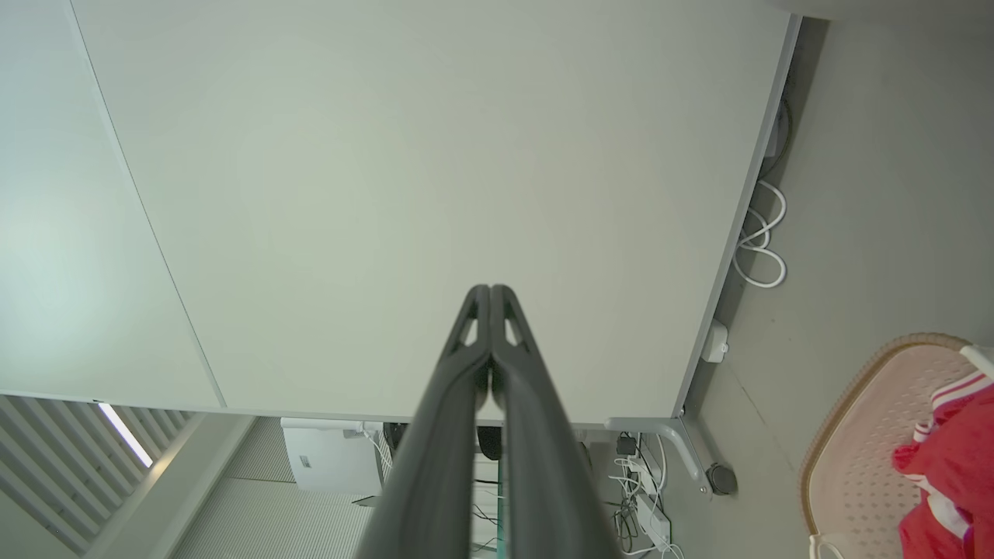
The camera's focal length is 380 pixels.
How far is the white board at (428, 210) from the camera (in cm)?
74.0
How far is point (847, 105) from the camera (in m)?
0.552
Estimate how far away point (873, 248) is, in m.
0.516
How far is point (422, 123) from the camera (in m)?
0.654
